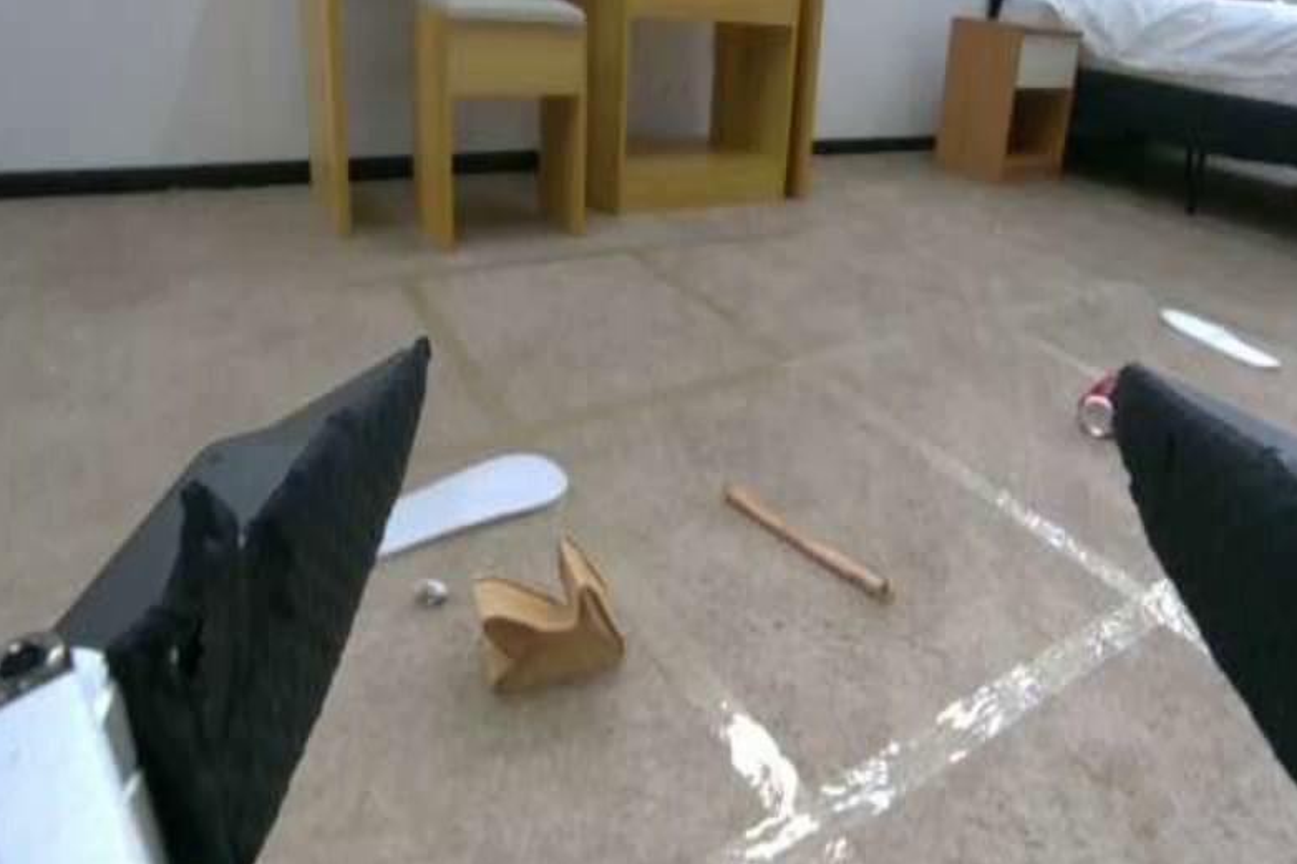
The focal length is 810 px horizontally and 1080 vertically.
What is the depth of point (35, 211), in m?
1.73
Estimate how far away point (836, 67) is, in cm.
295.3
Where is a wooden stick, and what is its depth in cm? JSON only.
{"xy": [742, 501], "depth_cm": 103.9}
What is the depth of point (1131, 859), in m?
0.66
